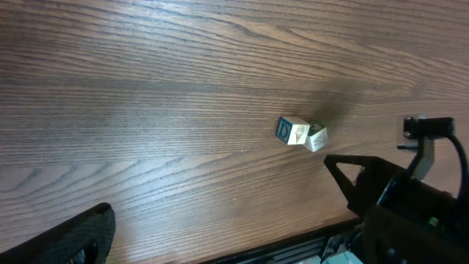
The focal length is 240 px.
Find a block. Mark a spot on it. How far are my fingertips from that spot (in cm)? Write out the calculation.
Where the fingertips would meet: at (232, 216), depth ≈ 9.5 cm
Block: at (294, 127), depth ≈ 30.8 cm
Forward = object depth - fingertip depth = 30.8 - 9.5 = 21.3 cm
Right of the fingertips ≈ 7.7 cm
Down from the fingertips ≈ -4.1 cm
Straight-line distance = sqrt(forward^2 + right^2 + down^2) = sqrt(21.3^2 + 7.7^2 + (-4.1)^2) = 23.0 cm
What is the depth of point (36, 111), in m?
0.209
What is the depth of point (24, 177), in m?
0.227
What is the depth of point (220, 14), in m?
0.241
